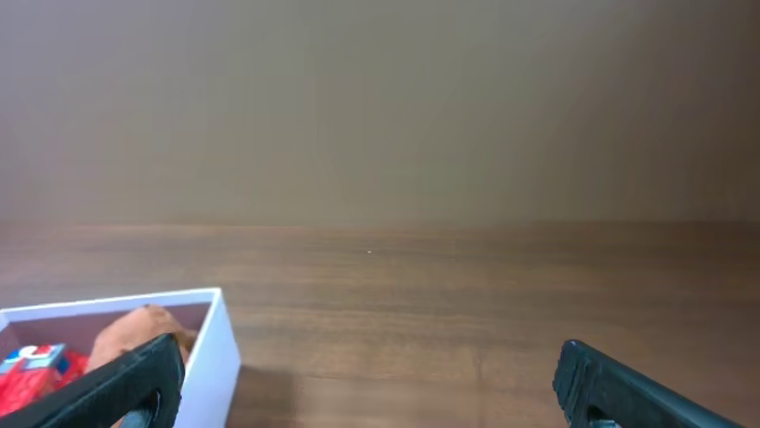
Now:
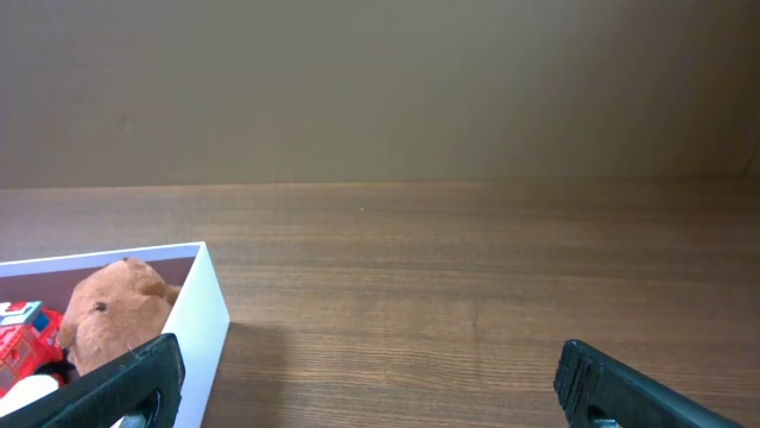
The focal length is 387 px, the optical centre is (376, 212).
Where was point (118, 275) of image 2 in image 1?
[139, 322]
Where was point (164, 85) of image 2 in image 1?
[185, 131]
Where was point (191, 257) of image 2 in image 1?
[208, 302]
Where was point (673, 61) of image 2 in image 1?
[667, 113]
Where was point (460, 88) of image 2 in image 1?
[464, 137]
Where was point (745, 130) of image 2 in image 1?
[741, 177]
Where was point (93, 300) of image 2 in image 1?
[116, 347]
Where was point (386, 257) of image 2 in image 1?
[393, 301]
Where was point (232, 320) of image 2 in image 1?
[243, 363]
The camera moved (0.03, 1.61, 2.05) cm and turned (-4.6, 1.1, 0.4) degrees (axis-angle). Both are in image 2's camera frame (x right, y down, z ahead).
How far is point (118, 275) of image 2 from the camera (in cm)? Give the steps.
Match in image 1: (139, 322)
Lens distortion: small
Corrected for the turn = (139, 322) rotated by (4.6, -1.1, -0.4) degrees = (134, 292)
Parallax in y = 292 - 275 = 17 px
Pixels from centre = 292 - 212 = 80 px
Depth = (focal length × move down - pixels from centre × move ahead) / parallax = (387 × 1.61 - 80 × 2.05) / 17 = (623.07 - 164) / 17 = 459.07 / 17 = 27.0 cm
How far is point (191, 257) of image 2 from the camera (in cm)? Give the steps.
Match in image 1: (208, 302)
Lens distortion: small
Corrected for the turn = (208, 302) rotated by (4.6, -1.1, -0.4) degrees = (202, 272)
Parallax in y = 272 - 257 = 15 px
Pixels from centre = 272 - 212 = 60 px
Depth = (focal length × move down - pixels from centre × move ahead) / parallax = (387 × 1.61 - 60 × 2.05) / 15 = (623.07 - 123) / 15 = 500.07 / 15 = 33.3 cm
